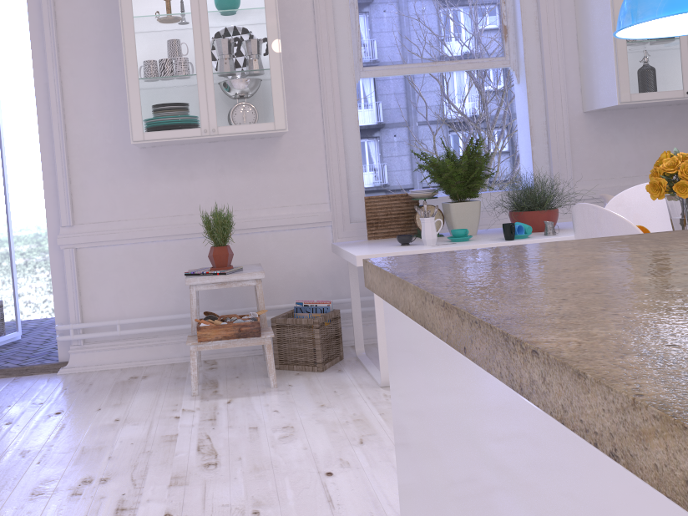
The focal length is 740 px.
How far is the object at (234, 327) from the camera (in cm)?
359.0
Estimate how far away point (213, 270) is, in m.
3.82
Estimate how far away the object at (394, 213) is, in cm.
402.4
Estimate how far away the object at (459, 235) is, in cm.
354.8
